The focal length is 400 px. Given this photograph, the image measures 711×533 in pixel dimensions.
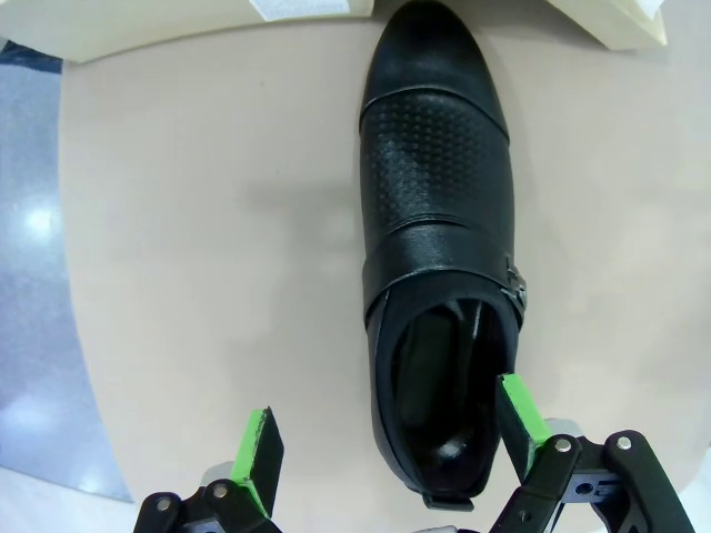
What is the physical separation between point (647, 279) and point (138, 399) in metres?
0.396

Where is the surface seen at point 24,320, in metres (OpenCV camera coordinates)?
(-1.243, 0.116, 1.099)

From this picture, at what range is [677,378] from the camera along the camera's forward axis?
0.275 metres

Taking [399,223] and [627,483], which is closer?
[627,483]

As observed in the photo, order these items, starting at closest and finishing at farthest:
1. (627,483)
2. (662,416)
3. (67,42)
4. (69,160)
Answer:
(627,483) → (67,42) → (69,160) → (662,416)

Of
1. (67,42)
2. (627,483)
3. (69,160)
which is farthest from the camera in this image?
(69,160)

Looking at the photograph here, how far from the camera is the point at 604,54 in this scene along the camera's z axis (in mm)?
214

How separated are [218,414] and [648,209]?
349mm

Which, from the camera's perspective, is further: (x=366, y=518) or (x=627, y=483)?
(x=366, y=518)

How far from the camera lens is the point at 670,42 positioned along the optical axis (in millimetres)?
208

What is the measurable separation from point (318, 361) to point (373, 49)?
201 millimetres

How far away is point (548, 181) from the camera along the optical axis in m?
0.237

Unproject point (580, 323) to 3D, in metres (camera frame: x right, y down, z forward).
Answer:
(0.156, 0.025, 0.260)

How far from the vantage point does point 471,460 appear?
0.195m

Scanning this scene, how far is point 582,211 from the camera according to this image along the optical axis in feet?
0.792

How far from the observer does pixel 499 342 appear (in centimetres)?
17.9

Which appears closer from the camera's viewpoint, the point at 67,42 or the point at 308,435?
the point at 67,42

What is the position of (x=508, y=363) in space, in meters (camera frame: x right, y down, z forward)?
(0.068, 0.035, 0.179)

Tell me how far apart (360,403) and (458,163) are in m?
0.169

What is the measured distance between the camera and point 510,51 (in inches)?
8.50

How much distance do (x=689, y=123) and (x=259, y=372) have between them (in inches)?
14.98

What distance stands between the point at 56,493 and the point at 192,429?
178.6 centimetres

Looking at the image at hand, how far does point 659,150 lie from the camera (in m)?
0.230
